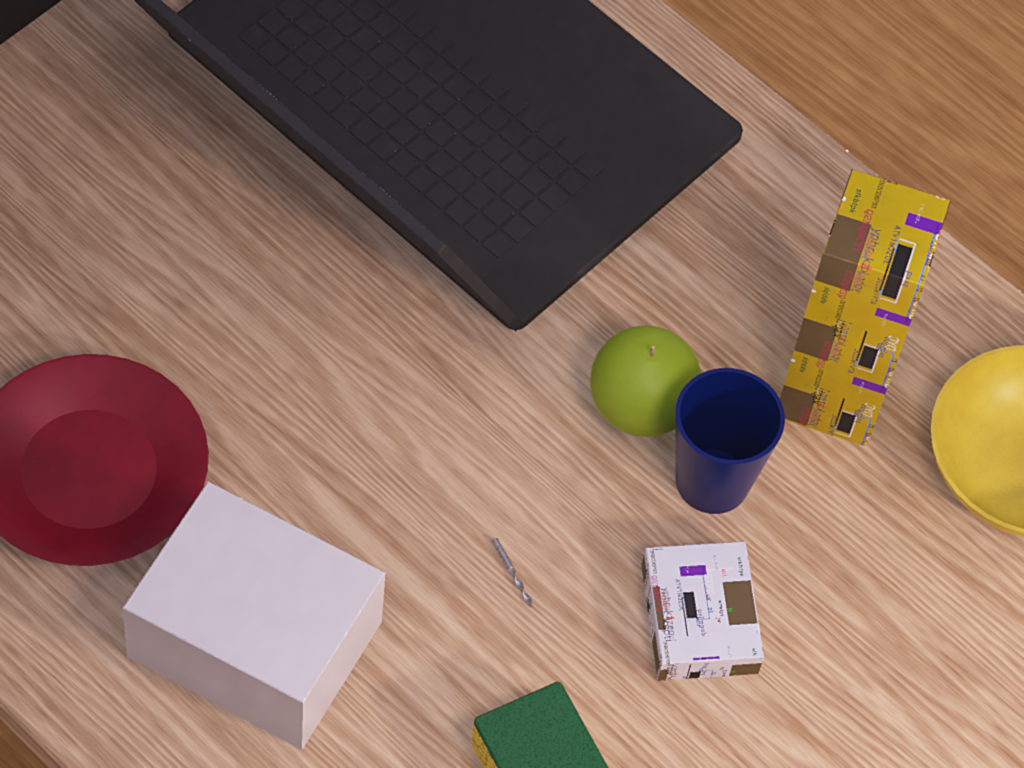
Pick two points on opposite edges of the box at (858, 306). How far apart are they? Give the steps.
Physical span ≈ 6.5 cm
Edge pixels: (812, 292), (909, 323)
Apparent span = √((909 - 812)² + (323 - 292)²) = 102 px
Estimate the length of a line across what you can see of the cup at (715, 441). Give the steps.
Physical span ≈ 7.0 cm
Edge pixels: (675, 441), (778, 441)
Apparent span = 778 - 675 = 103 px
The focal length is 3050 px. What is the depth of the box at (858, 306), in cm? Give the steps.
Depth = focal length · physical span / apparent span = 3050 · 6.5 / 102 = 194.4 cm
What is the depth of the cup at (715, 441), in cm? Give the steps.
Depth = focal length · physical span / apparent span = 3050 · 7.0 / 103 = 207.3 cm
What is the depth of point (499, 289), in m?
2.130
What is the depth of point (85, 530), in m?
2.023
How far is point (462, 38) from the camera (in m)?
2.235
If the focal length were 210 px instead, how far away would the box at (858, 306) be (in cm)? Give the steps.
Depth = focal length · physical span / apparent span = 210 · 6.5 / 102 = 13.4 cm
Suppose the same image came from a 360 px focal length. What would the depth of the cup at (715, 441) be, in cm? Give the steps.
Depth = focal length · physical span / apparent span = 360 · 7.0 / 103 = 24.5 cm
